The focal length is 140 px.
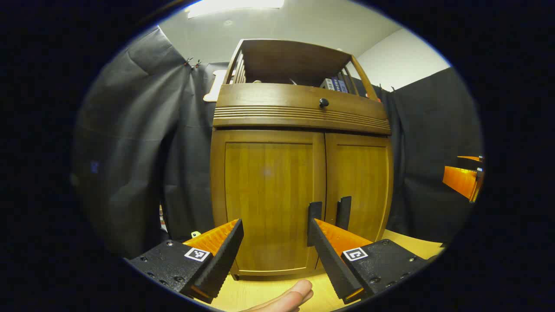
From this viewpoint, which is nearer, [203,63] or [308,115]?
[308,115]

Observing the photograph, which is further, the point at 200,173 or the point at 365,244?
the point at 200,173

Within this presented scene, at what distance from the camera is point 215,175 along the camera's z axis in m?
0.284

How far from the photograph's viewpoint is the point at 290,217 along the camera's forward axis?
30.1cm

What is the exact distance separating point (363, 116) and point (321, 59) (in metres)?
0.468

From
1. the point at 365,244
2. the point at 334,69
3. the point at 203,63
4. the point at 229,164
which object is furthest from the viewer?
the point at 203,63

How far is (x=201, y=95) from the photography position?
2.215 ft

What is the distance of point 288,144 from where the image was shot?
31.9cm

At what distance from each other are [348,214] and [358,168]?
0.461 feet

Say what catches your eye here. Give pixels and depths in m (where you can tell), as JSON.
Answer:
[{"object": "pale floor", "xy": [243, 290]}, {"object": "cabinet", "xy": [301, 173], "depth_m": 0.316}, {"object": "round knob", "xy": [323, 102], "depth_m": 0.321}]

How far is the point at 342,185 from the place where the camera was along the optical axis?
32.4 cm

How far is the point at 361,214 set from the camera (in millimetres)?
321

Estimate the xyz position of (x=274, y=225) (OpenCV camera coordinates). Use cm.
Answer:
(-0.3, 18.2, 29.4)

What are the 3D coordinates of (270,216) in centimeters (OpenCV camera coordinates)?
(-1.2, 15.4, 29.5)

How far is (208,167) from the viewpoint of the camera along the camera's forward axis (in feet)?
2.166

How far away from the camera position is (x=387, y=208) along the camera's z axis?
13.02 inches

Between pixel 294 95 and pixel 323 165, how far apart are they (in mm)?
220

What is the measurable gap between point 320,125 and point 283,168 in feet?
0.508
